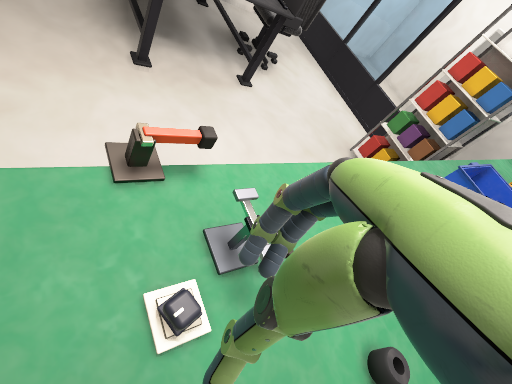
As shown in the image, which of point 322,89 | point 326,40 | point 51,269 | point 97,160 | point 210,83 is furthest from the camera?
point 326,40

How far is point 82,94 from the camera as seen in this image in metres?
1.764

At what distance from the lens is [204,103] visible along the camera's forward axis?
2.331 m

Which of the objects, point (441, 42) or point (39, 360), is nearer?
point (39, 360)

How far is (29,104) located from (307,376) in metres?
1.858

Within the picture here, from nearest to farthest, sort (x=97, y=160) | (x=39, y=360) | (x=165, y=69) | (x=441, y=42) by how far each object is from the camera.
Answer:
(x=39, y=360) < (x=97, y=160) < (x=165, y=69) < (x=441, y=42)

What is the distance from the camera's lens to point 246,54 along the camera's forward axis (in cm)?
274.0

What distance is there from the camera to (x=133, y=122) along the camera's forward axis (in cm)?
184.5

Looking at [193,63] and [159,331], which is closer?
[159,331]

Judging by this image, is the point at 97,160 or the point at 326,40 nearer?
the point at 97,160

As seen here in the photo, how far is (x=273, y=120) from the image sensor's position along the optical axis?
2.724m

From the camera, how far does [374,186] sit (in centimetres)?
9.0

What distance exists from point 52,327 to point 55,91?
171.9 centimetres

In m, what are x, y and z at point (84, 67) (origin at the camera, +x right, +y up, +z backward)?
(-1.141, 0.829, -1.894)

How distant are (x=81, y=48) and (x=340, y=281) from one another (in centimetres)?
248.3

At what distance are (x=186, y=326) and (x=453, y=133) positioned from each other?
280.6 cm

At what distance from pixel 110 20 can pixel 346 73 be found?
2.890 m

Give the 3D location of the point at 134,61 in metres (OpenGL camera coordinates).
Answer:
(-0.915, 0.983, -2.144)

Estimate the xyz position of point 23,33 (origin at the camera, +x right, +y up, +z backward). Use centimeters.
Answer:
(-146.6, 100.0, -179.5)

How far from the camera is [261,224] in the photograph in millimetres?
192

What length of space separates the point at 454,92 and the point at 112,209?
3.188 meters

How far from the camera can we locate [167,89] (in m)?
2.195

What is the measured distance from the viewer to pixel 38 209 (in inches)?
20.09
